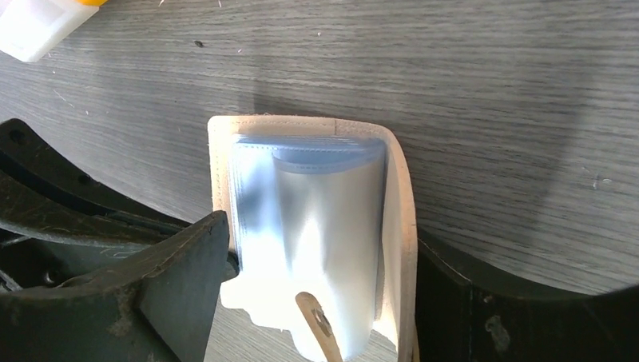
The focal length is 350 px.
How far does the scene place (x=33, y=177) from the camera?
0.146m

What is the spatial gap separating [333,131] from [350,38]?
39 mm

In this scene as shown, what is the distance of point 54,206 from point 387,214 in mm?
138

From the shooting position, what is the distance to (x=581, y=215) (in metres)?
0.112

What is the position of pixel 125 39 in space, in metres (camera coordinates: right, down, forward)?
(-0.127, -0.093, 0.223)

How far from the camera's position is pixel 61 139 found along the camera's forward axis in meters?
0.340

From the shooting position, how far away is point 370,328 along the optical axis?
0.151 metres

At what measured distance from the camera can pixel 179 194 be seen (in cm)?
24.6

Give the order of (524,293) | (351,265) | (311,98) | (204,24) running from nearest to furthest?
(524,293) < (351,265) < (311,98) < (204,24)

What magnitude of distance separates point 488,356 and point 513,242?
73mm

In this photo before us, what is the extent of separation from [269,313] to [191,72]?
0.140 m

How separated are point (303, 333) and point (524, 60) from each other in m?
0.132

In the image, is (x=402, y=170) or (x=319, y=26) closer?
(x=402, y=170)

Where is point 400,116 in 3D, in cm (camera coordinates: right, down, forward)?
(3.2, -2.5, 13.6)

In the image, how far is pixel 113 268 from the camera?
85mm

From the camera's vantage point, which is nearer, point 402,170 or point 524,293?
point 524,293

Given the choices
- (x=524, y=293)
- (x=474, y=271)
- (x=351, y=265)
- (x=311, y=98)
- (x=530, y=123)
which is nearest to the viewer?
(x=524, y=293)

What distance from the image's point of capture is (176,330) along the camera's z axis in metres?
0.092

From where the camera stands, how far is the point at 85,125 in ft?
0.978

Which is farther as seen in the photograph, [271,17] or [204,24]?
[204,24]

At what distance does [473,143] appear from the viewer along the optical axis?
12.4 centimetres

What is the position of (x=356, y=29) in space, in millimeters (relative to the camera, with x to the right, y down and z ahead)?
(15, -59, 135)
